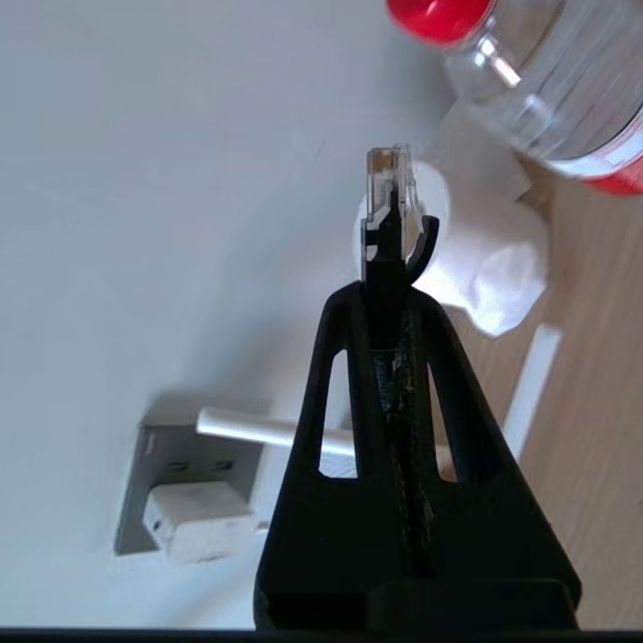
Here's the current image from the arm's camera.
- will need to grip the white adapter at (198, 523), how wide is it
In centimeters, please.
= 5.2
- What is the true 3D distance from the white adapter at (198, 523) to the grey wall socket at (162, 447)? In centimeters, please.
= 5.7
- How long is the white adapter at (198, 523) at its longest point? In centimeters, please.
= 7.5
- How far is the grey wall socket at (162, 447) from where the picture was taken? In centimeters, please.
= 38.4
